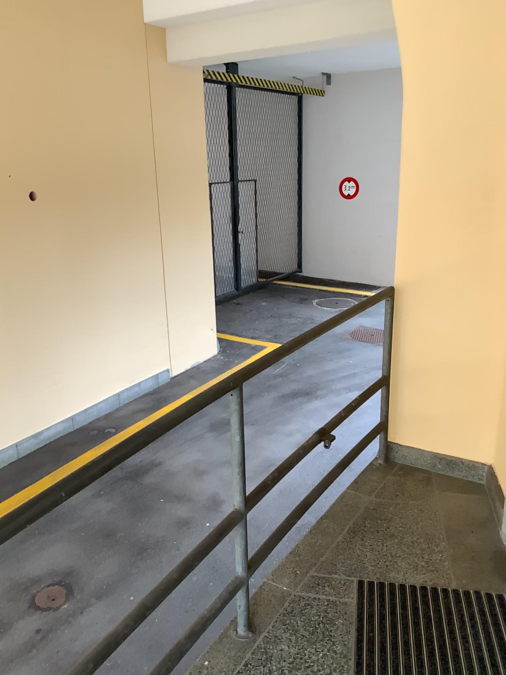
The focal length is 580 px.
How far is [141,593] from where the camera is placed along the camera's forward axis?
344 cm

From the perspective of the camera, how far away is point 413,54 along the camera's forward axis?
2.54m

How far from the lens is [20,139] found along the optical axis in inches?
183

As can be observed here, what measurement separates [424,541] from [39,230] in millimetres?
3927

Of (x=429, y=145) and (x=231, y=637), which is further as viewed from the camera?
(x=429, y=145)

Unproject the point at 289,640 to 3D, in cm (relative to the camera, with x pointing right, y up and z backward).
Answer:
(12, -100, -195)

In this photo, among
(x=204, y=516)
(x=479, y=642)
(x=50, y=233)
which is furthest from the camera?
(x=50, y=233)

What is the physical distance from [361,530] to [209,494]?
2126mm

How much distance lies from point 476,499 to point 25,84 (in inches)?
172

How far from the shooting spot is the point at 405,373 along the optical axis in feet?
9.64

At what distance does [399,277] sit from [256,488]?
1445mm

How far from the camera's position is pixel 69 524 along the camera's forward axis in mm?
4119

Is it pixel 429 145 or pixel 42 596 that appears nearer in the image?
pixel 429 145

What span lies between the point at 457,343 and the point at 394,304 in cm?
35

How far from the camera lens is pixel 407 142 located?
2.66m

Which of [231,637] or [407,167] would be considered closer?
[231,637]

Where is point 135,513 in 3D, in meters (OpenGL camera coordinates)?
(-0.83, -1.25, -4.16)

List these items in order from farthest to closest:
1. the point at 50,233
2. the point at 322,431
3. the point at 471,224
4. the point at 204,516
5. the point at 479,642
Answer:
the point at 50,233
the point at 204,516
the point at 471,224
the point at 322,431
the point at 479,642

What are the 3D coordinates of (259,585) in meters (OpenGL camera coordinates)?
(0.02, -0.92, -2.18)

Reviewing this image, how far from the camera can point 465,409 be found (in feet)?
9.37

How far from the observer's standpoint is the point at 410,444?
3044 mm

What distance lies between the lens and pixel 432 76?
252 centimetres

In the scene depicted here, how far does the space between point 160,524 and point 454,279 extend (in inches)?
102
